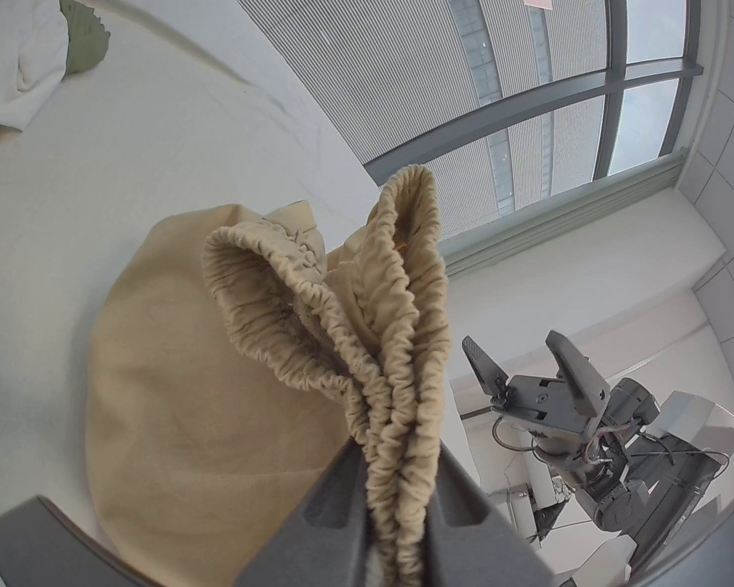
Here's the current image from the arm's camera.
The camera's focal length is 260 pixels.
Seen from the camera, point (323, 128) lies at a depth of 0.79 m.
Point (561, 167) lies at roughly 1.35 m from the camera.
From the viewpoint of this photo, point (260, 163) is 0.37 m away.
Straight-line distance, point (593, 285) to point (323, 128): 2.00 m.
The distance between the lens and point (534, 275) is 1.71 m.
As the crow flies, point (288, 127) to point (534, 275) is 1.89 m.
